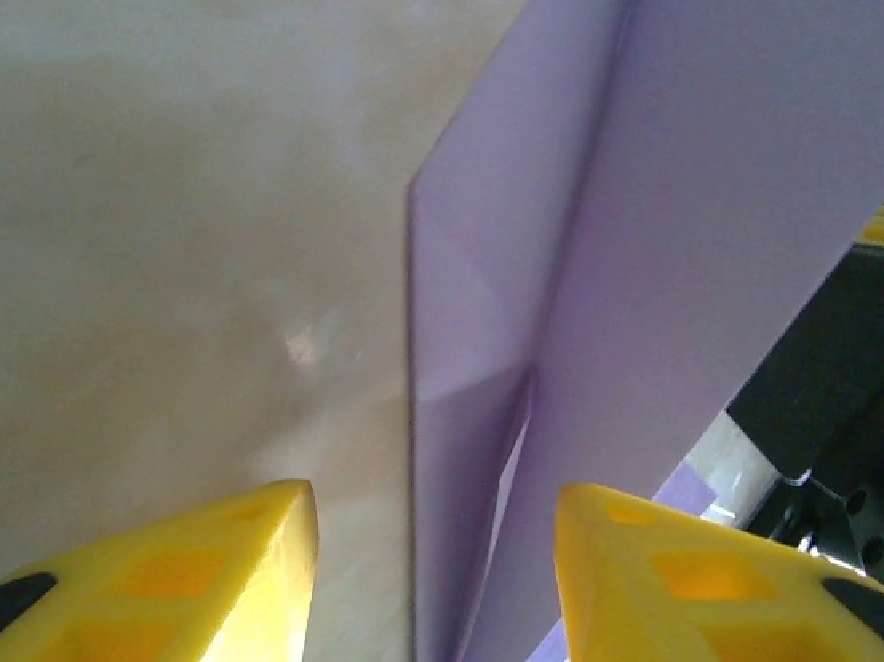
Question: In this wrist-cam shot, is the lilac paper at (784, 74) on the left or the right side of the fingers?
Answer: right

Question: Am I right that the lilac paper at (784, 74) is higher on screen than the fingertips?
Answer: yes

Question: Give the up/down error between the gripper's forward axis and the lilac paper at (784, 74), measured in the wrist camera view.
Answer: up 0.056 metres

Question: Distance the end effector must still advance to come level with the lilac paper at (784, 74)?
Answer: 0.053 metres

